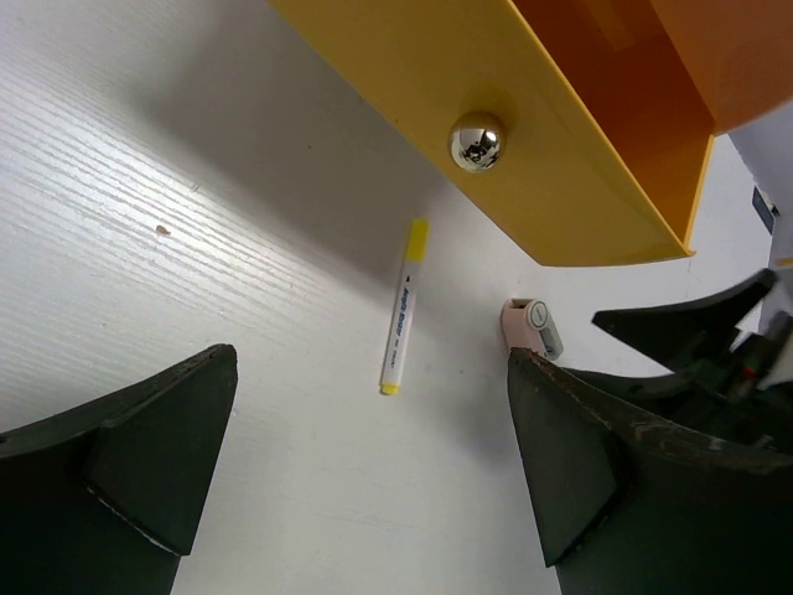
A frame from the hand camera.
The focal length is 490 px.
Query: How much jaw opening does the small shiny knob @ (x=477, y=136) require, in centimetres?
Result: About 2.1 centimetres
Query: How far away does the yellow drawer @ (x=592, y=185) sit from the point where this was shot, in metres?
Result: About 0.197 metres
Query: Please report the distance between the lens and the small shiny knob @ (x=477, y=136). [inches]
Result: About 7.2 inches
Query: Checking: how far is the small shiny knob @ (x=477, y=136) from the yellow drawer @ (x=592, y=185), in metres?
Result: About 0.053 metres
